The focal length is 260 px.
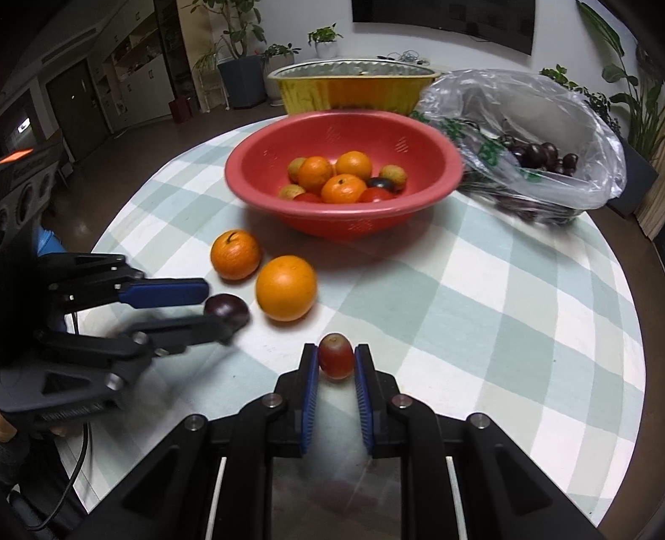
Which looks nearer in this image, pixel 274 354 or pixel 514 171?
pixel 274 354

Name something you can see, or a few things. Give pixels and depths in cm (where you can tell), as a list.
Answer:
- plum (227, 308): 14.9 cm
- grape (335, 362): 10.9 cm
- bowl (347, 222)
- table (482, 298): 16.3 cm
- bag (546, 120)
- tub (355, 93): 24.0 cm

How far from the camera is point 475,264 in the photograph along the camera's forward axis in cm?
18.3

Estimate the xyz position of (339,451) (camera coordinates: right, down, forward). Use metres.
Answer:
(0.003, 0.095, 0.112)

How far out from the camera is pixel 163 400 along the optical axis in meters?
0.130

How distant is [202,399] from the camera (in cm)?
13.2

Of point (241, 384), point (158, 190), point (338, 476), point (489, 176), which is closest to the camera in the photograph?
point (338, 476)

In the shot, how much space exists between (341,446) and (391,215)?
13.0 centimetres

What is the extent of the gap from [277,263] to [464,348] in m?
0.127

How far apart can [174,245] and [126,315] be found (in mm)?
83

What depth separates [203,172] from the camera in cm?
30.5

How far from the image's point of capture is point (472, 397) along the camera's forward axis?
122mm

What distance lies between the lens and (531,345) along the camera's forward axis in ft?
0.447

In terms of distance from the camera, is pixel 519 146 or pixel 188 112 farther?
pixel 188 112

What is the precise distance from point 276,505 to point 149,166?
2293 mm

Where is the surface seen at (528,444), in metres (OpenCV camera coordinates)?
(0.121, 0.104, 0.096)

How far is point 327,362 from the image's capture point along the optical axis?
0.110m

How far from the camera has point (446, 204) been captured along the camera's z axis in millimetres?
226
